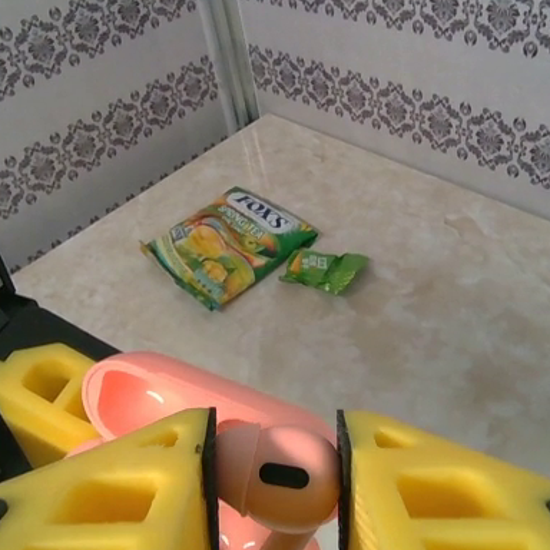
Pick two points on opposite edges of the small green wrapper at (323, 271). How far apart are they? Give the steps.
True size ≈ 7.2 cm
Opposite edges: (286, 267), (356, 275)
Apparent size = √((356 - 286)² + (275 - 267)²) = 70 px
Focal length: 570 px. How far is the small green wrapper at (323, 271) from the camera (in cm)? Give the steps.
Distance from the camera = focal length · true size / apparent size = 570 · 7.2 / 70 = 58.6 cm
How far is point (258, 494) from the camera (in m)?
0.082
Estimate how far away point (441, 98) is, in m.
0.602
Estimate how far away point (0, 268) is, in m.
0.176
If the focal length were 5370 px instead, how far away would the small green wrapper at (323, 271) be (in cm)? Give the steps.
Distance from the camera = focal length · true size / apparent size = 5370 · 7.2 / 70 = 552.3 cm
